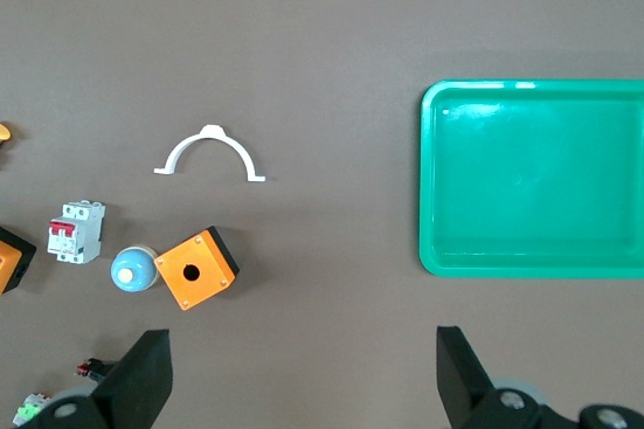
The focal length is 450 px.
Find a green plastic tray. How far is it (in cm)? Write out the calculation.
Position in the image: (547, 178)
Endpoints: (547, 81), (547, 276)
Size in pixels = 276 - 81 = 195 px
Real size ≈ 25.9 cm
Depth = focal length · real size / size in pixels = 450 · 25.9 / 195 = 59.8 cm
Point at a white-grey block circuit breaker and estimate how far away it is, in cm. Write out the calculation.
Position in the image: (75, 234)
Endpoints: (72, 261), (79, 201)
Size in pixels = √((79 - 72)² + (261 - 201)²) = 60 px
Real size ≈ 8.1 cm
Depth = focal length · real size / size in pixels = 450 · 8.1 / 60 = 60.8 cm
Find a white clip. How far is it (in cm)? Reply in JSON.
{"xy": [212, 131], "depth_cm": 61.5}
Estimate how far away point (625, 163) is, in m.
0.615
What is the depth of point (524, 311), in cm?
63.6
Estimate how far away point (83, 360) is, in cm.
66.0
